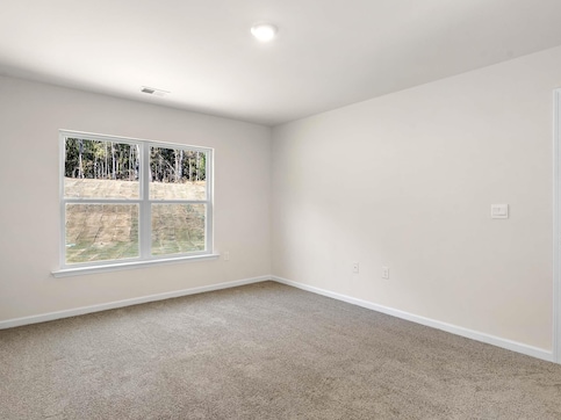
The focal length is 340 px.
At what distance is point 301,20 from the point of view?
2343mm

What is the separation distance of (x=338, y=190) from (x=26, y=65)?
352 cm

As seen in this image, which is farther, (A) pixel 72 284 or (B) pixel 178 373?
(A) pixel 72 284

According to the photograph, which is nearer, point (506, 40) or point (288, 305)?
point (506, 40)

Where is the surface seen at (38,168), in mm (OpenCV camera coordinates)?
(-2526, -430, 3565)

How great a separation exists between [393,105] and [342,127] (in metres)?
0.74

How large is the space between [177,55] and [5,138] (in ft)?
6.56

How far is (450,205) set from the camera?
3.38 m

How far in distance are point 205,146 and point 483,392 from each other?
4099 mm

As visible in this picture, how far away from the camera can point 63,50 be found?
2.79m

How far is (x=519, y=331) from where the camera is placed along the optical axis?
2897 mm

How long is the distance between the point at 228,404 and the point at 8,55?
3285 mm

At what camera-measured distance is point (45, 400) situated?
84.0 inches

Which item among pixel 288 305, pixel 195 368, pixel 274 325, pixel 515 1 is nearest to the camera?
pixel 515 1

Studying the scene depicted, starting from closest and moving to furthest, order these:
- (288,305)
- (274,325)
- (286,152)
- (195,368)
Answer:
(195,368)
(274,325)
(288,305)
(286,152)

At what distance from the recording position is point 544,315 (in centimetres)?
277

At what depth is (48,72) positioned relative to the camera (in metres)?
3.25

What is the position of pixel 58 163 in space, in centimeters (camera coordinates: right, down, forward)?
(-240, -51, 368)

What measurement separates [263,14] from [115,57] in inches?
57.1

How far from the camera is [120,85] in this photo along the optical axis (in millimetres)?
3611

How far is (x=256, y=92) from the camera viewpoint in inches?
151

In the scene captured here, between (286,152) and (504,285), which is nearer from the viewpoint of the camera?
(504,285)

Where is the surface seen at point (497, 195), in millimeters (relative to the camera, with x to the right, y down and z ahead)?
(1930, -128, 3051)
